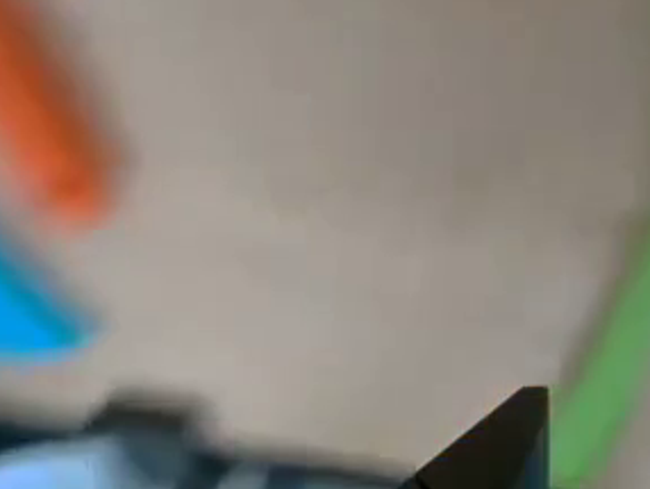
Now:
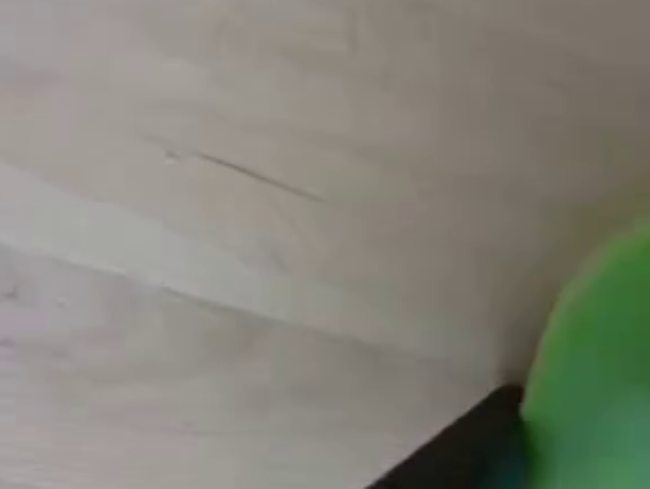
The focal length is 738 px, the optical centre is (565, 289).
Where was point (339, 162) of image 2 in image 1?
out of view
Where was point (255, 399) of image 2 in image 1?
out of view
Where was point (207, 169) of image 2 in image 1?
out of view
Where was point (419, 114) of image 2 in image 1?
out of view
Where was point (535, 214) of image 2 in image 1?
out of view
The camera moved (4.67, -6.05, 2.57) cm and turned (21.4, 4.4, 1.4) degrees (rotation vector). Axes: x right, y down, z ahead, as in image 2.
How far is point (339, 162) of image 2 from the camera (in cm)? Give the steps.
Same point in image 1: out of view, so can't triangulate
Depth ≈ 7.0 cm
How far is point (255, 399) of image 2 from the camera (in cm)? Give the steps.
Same point in image 1: out of view, so can't triangulate
Depth ≈ 8.2 cm
